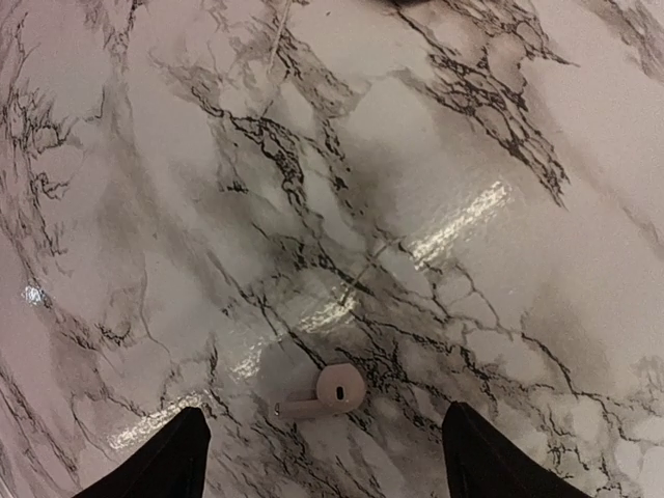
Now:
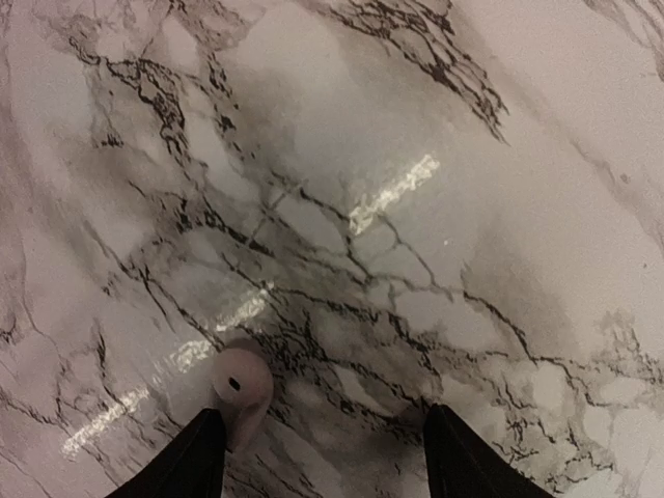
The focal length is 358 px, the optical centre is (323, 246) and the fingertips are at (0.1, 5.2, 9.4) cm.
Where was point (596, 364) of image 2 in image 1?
[630, 402]
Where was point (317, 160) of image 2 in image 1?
[414, 220]
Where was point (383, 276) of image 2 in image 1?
[459, 317]
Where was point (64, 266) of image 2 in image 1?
[186, 287]
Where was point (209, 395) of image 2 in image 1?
[309, 403]
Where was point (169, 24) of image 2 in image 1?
[287, 88]
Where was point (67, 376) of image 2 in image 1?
[176, 378]
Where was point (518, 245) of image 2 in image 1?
[570, 297]
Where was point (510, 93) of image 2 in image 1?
[573, 165]
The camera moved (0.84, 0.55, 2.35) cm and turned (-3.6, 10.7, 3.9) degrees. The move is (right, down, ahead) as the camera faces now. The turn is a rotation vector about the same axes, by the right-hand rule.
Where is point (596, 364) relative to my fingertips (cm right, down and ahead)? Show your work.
Match in image 1: (630, 402)
Lens distortion: too large to triangulate
Depth by eye ≈ 9.7 cm
Right of the camera ≈ 9.7 cm
Down from the camera ≈ 4.2 cm
Offset = (right, down, depth) - fingertips = (9.7, 4.2, 9.7) - (0.1, 5.2, 9.4) = (9.6, -1.0, 0.3) cm
Between the fingers? no
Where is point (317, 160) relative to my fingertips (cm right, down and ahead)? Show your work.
Match in image 1: (414, 220)
Lens distortion: small
Without the rotation = (414, 220) rotated by (3.6, -10.7, -3.9) degrees = (343, 195)
Disparity in y = 195 - 160 = 35 px
Pixels from centre = 195 - 246 = -51 px
Depth = (focal length * move down - pixels from centre * move ahead) / disparity = (358 * 0.55 - (-51) * 2.35) / 35 = (196.9 - (-119.85)) / 35 = 316.75 / 35 = 9.1 cm
Right of the camera = (x - centre x) * depth / focal length = (317 - 323) * 9.1 / 358 = -0.2 cm
Down from the camera = (y - centre y) * depth / focal length = (160 - 246) * 9.1 / 358 = -2.2 cm
Offset = (right, down, depth) - fingertips = (-0.2, -2.2, 9.1) - (0.1, 5.2, 9.4) = (-0.3, -7.4, -0.3) cm
Between the fingers? no
